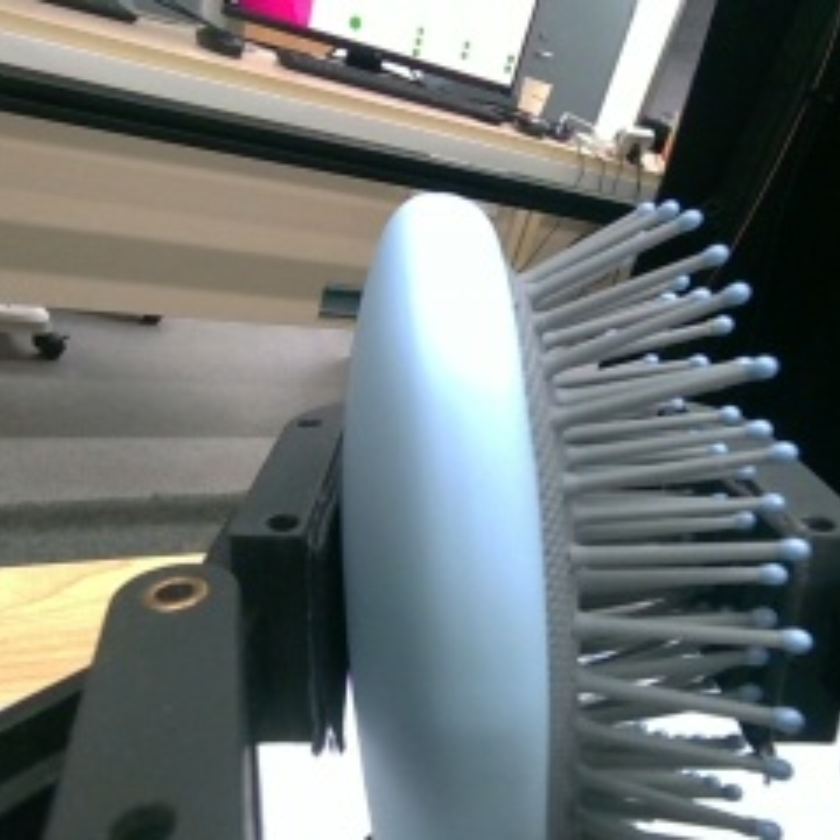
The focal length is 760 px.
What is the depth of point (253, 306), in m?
1.342
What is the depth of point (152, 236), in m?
1.201
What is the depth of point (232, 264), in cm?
128.4
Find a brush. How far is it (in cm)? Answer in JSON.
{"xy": [484, 505], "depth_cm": 6.8}
